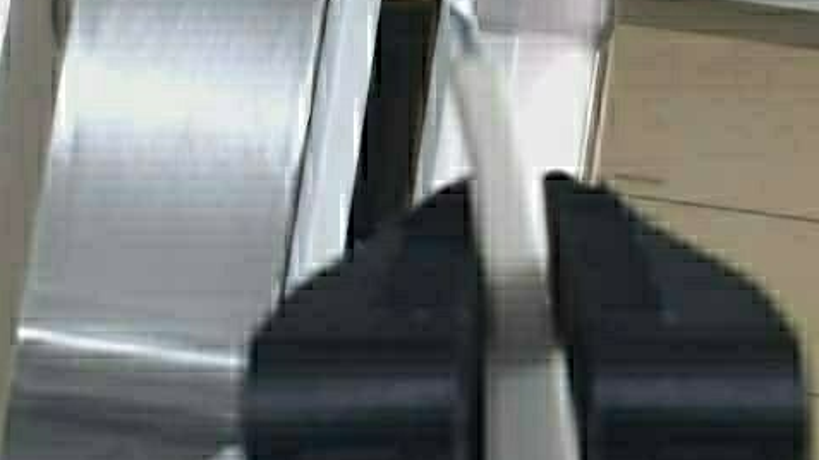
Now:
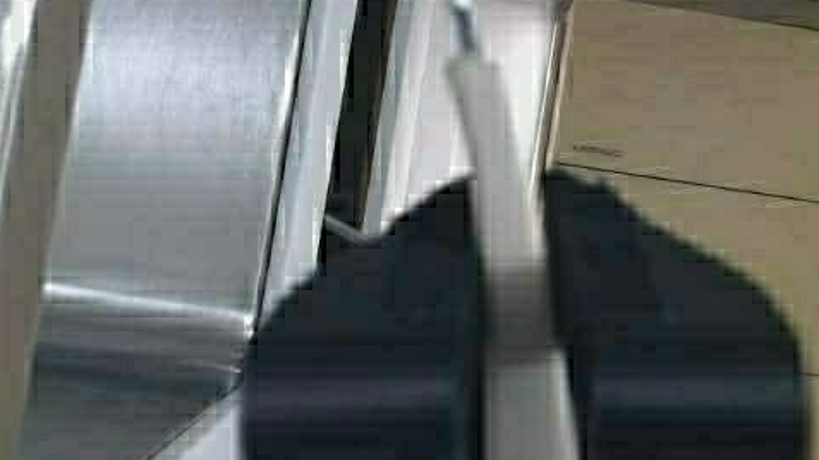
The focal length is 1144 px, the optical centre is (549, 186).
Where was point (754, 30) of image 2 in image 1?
[797, 56]
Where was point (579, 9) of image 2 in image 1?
[620, 37]
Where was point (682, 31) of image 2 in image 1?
[724, 59]
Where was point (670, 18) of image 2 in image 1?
[712, 45]
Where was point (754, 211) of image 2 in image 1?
[798, 239]
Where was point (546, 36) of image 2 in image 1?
[588, 64]
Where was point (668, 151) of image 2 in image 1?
[711, 179]
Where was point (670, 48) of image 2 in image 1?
[712, 76]
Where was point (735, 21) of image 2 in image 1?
[778, 48]
